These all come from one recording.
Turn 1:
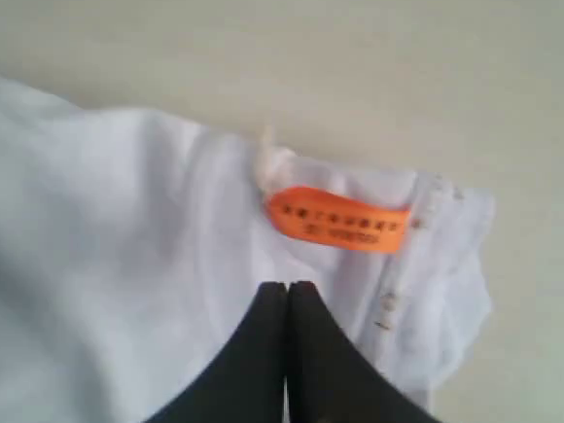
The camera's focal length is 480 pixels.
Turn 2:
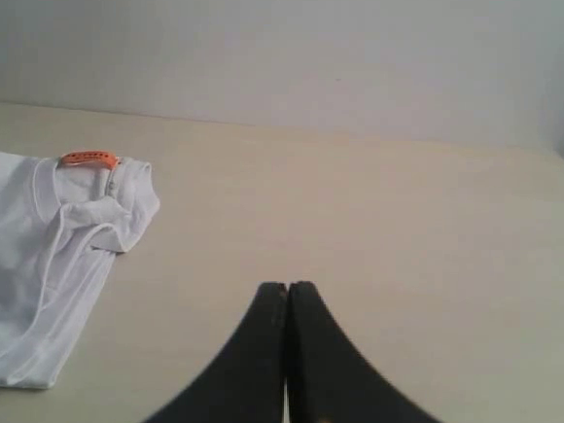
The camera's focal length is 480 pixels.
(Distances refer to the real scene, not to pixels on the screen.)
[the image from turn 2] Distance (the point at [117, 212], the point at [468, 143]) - 0.510 m
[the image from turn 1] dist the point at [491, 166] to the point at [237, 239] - 0.113 m
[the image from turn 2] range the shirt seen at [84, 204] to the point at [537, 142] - 0.620 m
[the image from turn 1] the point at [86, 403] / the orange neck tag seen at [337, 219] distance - 0.118 m
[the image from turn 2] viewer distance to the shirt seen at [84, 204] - 0.380 m
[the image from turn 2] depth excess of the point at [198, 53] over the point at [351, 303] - 0.238 m
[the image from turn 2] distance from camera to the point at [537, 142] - 0.695 m
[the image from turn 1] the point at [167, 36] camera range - 0.204 m
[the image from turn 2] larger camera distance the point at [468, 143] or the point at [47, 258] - the point at [468, 143]
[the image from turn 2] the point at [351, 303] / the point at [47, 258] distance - 0.223 m
